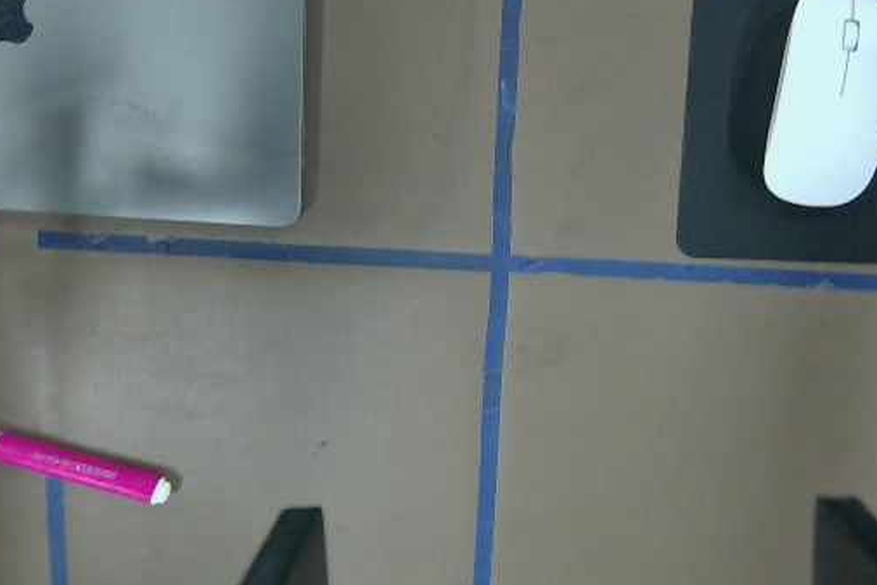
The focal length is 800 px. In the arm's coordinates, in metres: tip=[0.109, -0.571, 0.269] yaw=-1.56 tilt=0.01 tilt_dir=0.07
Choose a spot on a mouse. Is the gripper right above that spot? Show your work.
Mouse: at (844, 40)
Spot straight below the gripper: (529, 285)
Gap right in the image ≈ 0.157 m
Gap up in the image ≈ 0.122 m
Image right, in the arm's axes = (cos(yaw), sin(yaw)) = (cos(-1.56), sin(-1.56)) = (0.011, -1.000)
Image up, in the arm's axes = (-sin(yaw), cos(yaw)) = (1.000, 0.011)
Move = gap right · image right + gap up · image up = 0.157 · (0.011, -1.000) + 0.122 · (1.000, 0.011) = (0.124, -0.156) m
New position = tip + move = (0.109, -0.571) + (0.124, -0.156) = (0.233, -0.727) m
Distance to move = √(0.124² + (-0.156)²) = 0.199 m
Lined up (within 0.02 m)? 0.199 ≥ 0.02, so no
